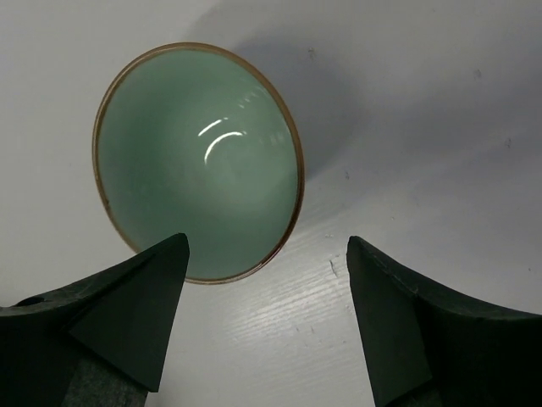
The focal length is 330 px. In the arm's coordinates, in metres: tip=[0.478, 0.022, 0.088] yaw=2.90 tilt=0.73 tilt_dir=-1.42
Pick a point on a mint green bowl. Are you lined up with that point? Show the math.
Mint green bowl: pixel (198, 156)
Where the gripper would land, going straight down: (274, 236)
Error right in the image ≈ -0.067 m
Error up in the image ≈ 0.034 m
Image right, in the arm's axes = (cos(yaw), sin(yaw)) = (cos(2.90), sin(2.90)) = (-0.971, 0.239)
Image up, in the arm's axes = (-sin(yaw), cos(yaw)) = (-0.239, -0.971)
Move = error right × image right + error up × image up = -0.067 × (-0.971, 0.239) + 0.034 × (-0.239, -0.971) = (0.057, -0.049) m
Goal = tip + move = (0.478, 0.022) + (0.057, -0.049) = (0.535, -0.027) m
Distance to move = √(0.057² + (-0.049)²) = 0.075 m
Lined up (within 0.02 m)? 0.075 ≥ 0.02, so no
